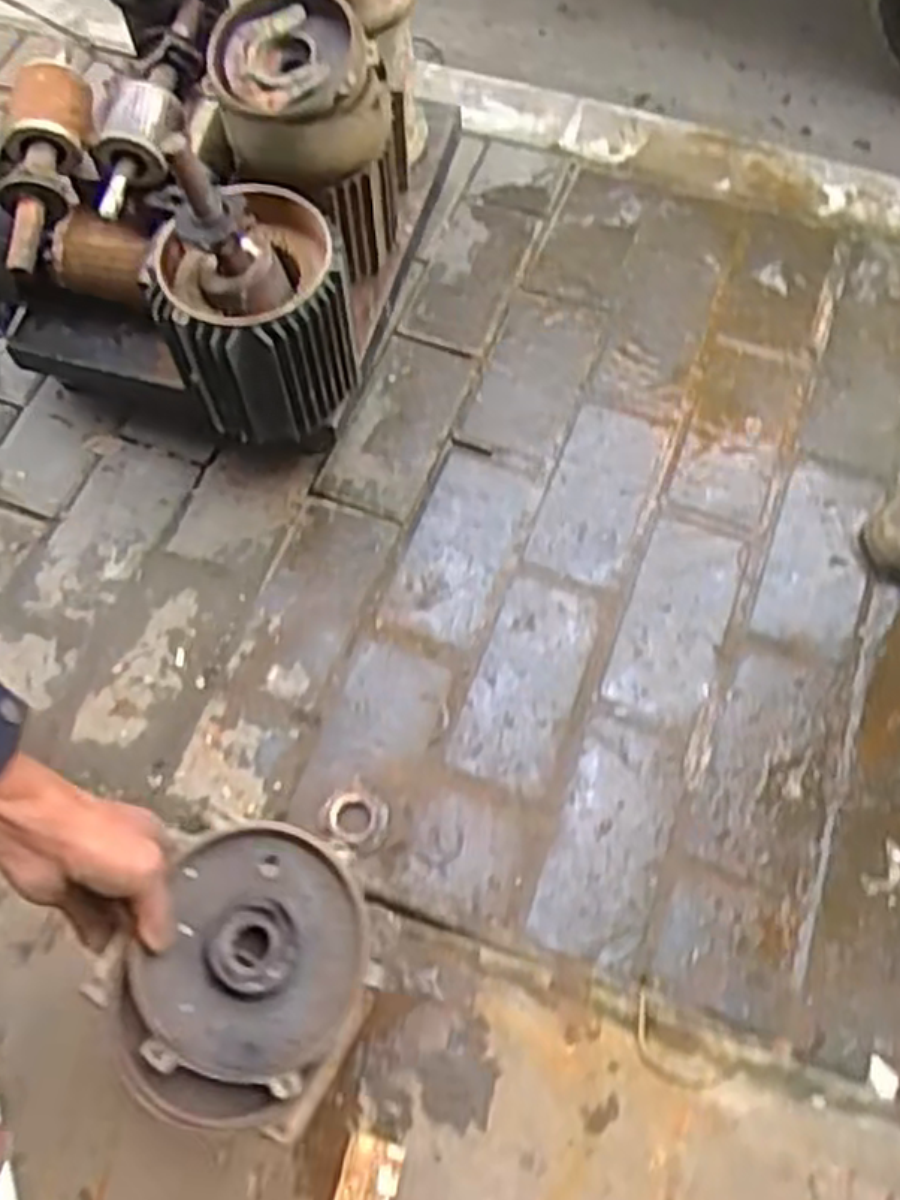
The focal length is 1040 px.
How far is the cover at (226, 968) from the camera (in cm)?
67.5
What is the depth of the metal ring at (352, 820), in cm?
100.6
